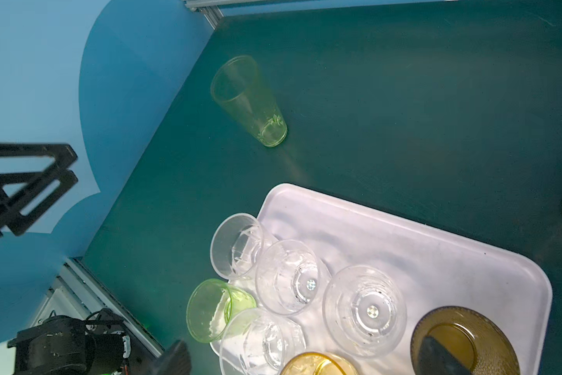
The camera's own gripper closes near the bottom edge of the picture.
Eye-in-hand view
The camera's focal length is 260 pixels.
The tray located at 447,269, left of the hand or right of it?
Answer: In the photo, the tray located at 447,269 is found to the right of the gripper.
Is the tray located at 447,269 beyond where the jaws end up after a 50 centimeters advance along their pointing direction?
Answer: No.
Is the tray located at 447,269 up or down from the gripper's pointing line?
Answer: In the tool frame, the vertical direction toward the tray located at 447,269 is down.
